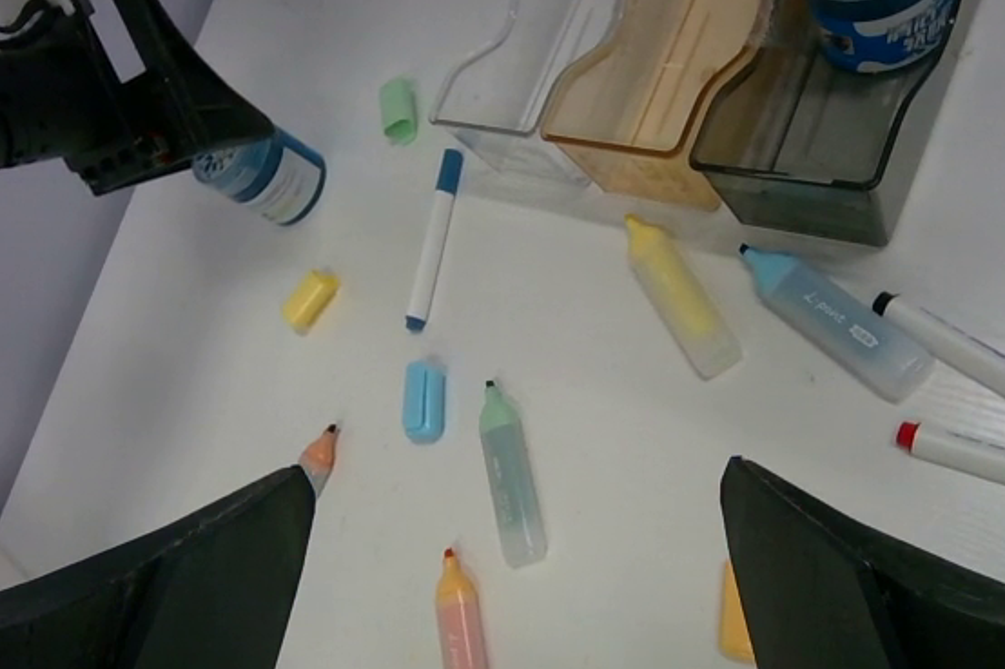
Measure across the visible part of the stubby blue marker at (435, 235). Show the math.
True span ≈ 12.2 cm
Endpoints: (413, 331), (455, 151)
Span in pixels = √((455 − 413)² + (331 − 151)²) = 185 px
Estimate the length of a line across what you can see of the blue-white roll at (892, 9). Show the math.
True span ≈ 5.7 cm
Endpoints: (811, 9), (951, 9)
Span in pixels = 951 − 811 = 140 px
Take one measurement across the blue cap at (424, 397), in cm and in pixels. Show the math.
True span ≈ 4.8 cm
Endpoints: (424, 361), (424, 443)
Span in pixels = 443 − 361 = 82 px
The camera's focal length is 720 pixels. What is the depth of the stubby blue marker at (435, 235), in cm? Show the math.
Depth = focal length × true span / span in pixels = 720 × 12.2 / 185 = 47.5 cm
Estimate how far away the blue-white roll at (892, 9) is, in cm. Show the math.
Depth = focal length × true span / span in pixels = 720 × 5.7 / 140 = 29.3 cm
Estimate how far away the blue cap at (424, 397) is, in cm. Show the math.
Depth = focal length × true span / span in pixels = 720 × 4.8 / 82 = 42.1 cm
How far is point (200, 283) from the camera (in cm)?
59.2
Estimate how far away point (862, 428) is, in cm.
30.6
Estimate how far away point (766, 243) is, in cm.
34.9
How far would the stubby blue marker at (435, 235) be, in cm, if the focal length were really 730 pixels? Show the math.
Depth = focal length × true span / span in pixels = 730 × 12.2 / 185 = 48.1 cm
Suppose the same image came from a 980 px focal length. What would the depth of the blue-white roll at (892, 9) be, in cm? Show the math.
Depth = focal length × true span / span in pixels = 980 × 5.7 / 140 = 39.9 cm
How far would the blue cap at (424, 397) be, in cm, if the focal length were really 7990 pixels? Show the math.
Depth = focal length × true span / span in pixels = 7990 × 4.8 / 82 = 467.7 cm
